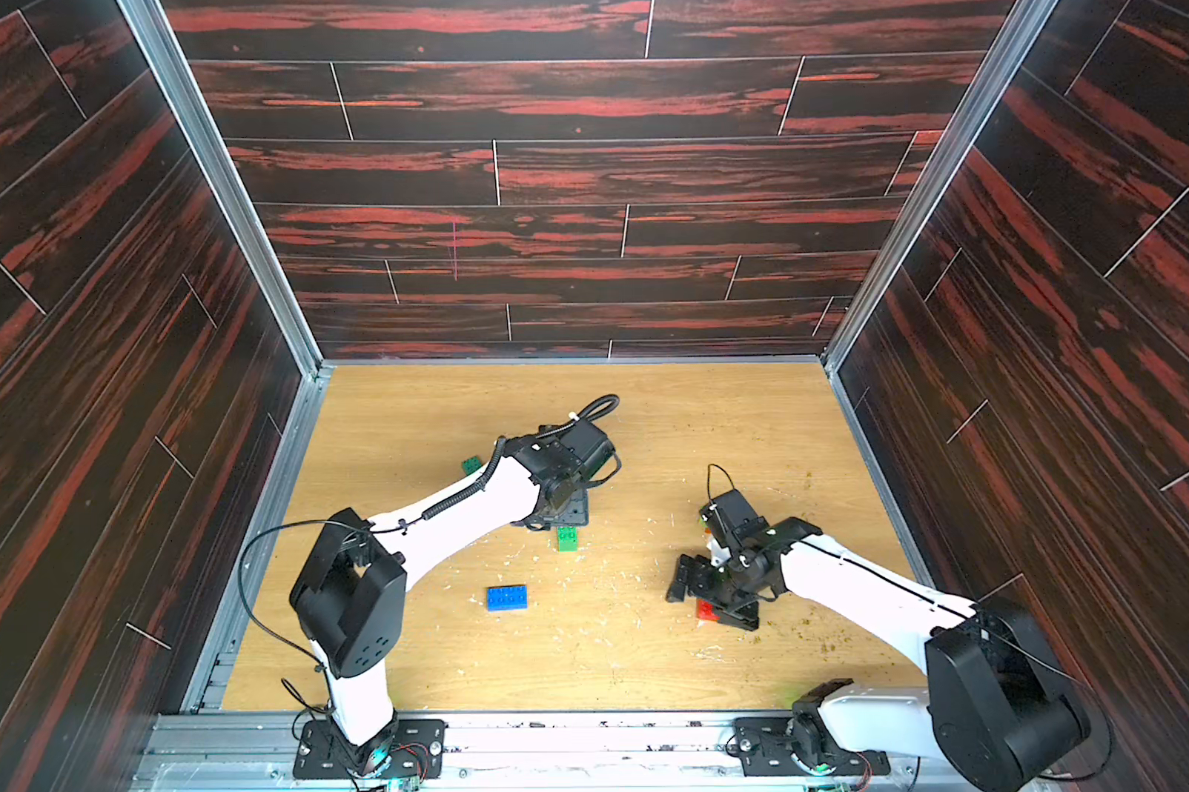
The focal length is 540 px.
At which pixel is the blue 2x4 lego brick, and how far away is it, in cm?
(511, 598), 86.9 cm
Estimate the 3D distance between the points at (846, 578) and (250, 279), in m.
1.073
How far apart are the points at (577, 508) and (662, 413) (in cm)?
43.9
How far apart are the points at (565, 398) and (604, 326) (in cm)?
17.7
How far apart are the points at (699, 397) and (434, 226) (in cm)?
63.7
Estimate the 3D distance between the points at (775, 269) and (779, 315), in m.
0.137
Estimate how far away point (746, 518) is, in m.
0.713
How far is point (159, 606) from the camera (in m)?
0.787
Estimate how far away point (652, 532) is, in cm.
96.6
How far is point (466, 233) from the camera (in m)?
0.985
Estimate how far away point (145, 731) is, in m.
0.753
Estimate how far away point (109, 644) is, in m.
0.691
